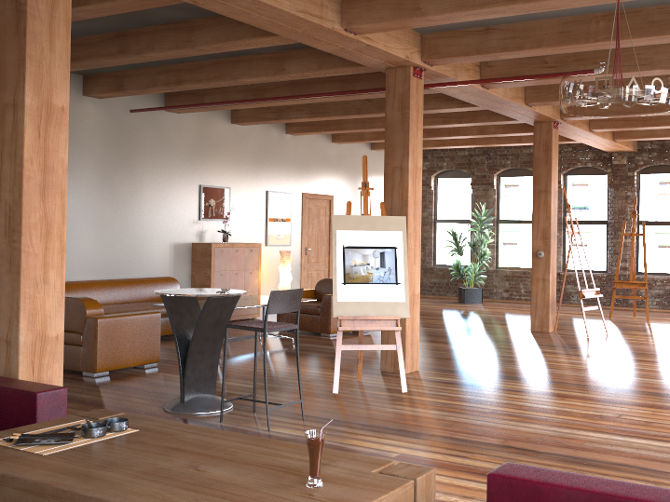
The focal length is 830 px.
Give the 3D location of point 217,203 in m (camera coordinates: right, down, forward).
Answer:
(-1.84, -0.75, 13.04)

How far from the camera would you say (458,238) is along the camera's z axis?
669 inches

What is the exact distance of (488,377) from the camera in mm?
8118

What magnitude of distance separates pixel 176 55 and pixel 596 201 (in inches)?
426

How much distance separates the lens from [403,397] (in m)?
7.10

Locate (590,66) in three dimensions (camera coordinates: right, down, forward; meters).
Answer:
(2.72, -1.97, 8.64)

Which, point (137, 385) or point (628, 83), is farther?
point (137, 385)

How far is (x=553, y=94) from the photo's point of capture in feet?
34.0

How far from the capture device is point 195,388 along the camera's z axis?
654 centimetres

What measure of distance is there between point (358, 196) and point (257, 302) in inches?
279

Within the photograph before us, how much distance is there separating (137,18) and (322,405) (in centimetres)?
402

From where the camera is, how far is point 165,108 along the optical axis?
1113 centimetres

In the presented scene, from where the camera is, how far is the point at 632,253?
14119 mm

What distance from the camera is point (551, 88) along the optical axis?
10369 mm

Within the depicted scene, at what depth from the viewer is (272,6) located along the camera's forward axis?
6147 millimetres

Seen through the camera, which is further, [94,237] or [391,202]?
[94,237]

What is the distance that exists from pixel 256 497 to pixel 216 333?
400cm

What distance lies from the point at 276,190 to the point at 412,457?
31.3ft

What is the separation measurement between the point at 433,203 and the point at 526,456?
13.4 meters

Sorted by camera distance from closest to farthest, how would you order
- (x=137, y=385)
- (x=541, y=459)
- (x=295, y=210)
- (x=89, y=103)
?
(x=541, y=459)
(x=137, y=385)
(x=89, y=103)
(x=295, y=210)

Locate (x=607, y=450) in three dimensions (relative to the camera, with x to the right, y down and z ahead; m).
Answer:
(1.79, 1.31, 5.41)

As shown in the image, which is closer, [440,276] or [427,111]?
[427,111]

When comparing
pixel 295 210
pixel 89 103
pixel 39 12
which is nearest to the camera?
pixel 39 12
